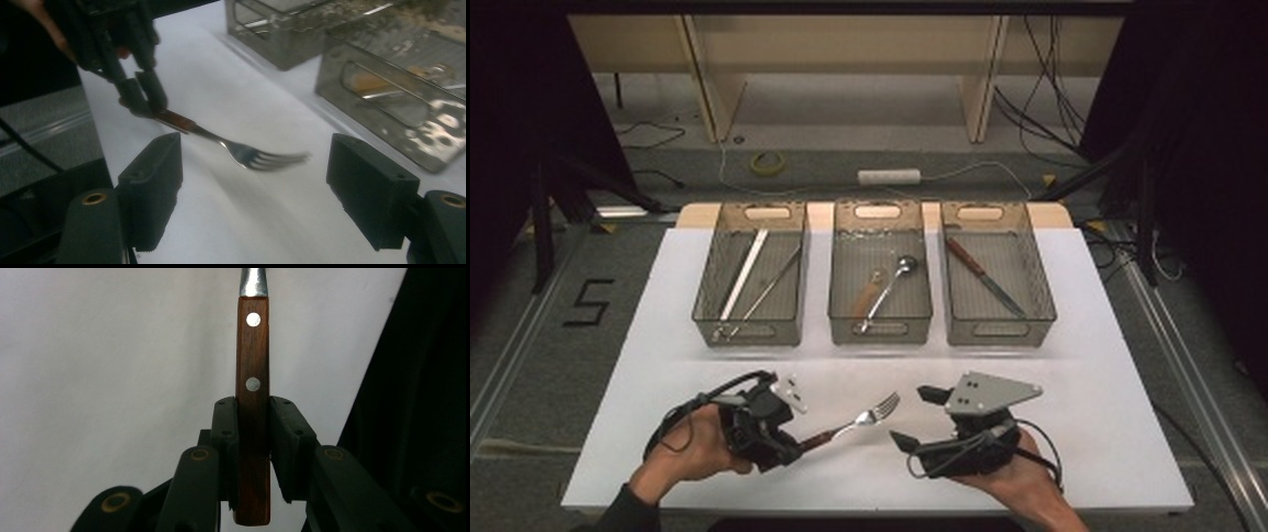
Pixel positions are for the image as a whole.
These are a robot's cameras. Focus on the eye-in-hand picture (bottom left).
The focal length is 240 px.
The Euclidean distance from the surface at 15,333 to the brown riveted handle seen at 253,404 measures 12.9 centimeters.
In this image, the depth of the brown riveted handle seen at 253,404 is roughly 9.1 centimeters.
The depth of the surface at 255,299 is 8.8 centimeters.
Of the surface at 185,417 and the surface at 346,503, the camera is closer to the surface at 346,503.
